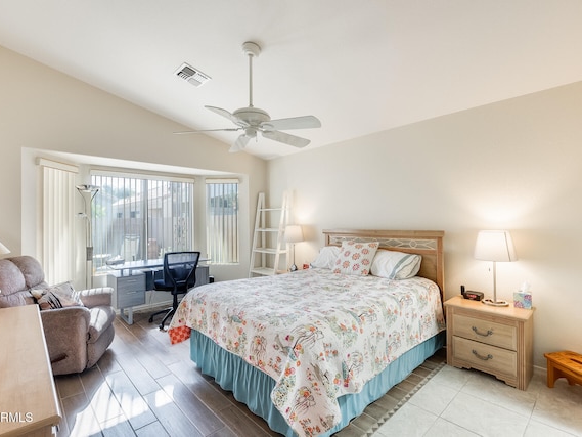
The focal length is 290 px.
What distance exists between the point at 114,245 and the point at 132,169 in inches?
46.8

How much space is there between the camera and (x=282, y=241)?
4737 millimetres

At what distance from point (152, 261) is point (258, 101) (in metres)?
2.82

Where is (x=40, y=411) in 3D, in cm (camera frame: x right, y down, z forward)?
(-72, 56, 82)

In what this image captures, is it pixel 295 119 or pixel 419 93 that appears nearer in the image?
pixel 295 119

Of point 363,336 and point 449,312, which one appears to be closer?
point 363,336

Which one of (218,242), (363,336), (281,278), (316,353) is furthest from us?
(218,242)

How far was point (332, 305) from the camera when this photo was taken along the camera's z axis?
214 centimetres

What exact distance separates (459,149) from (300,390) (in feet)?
9.14

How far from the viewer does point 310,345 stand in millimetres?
1612

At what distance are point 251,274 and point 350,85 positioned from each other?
3.50 meters

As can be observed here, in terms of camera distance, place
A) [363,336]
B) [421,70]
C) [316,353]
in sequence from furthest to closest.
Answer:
[421,70] → [363,336] → [316,353]

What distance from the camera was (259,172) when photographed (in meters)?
5.24

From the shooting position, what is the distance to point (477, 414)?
2.04 metres

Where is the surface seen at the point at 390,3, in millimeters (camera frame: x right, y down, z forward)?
(637, -1380, 1863)

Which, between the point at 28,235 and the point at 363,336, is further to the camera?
the point at 28,235

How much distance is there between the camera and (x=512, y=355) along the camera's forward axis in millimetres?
2355

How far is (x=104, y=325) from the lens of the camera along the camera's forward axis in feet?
9.07

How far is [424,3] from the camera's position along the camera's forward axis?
1831 millimetres

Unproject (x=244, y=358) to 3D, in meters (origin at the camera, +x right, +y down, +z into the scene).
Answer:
(-0.31, 0.95, 1.96)

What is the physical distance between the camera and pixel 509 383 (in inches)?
93.3

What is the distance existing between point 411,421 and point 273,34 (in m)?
2.98

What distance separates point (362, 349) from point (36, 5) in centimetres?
366
